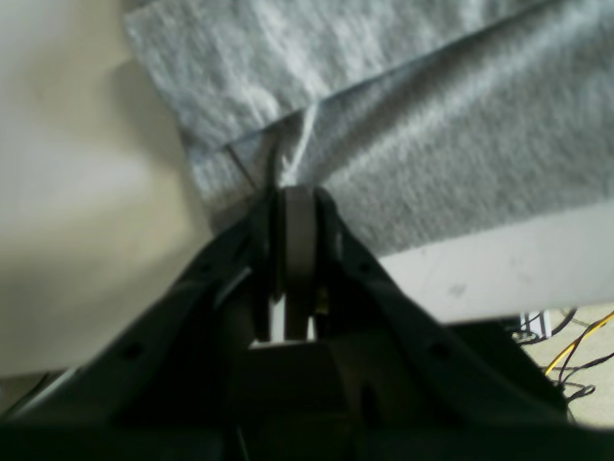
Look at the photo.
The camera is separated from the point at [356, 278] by 8.1 cm.
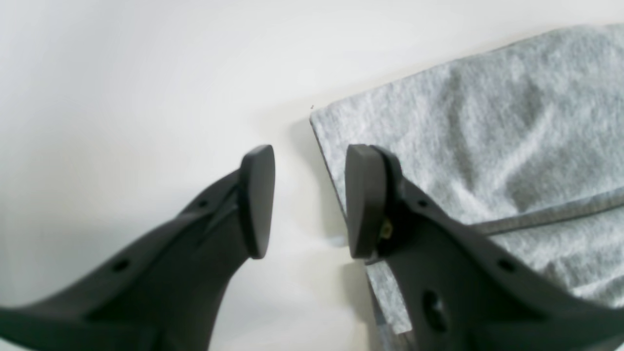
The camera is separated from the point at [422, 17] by 18.0 cm.
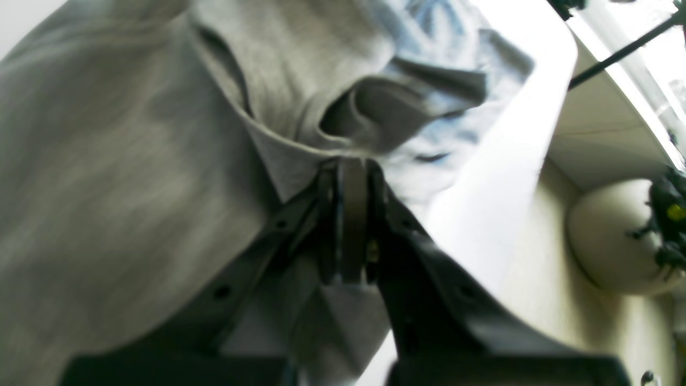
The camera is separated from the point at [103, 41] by 13.4 cm.
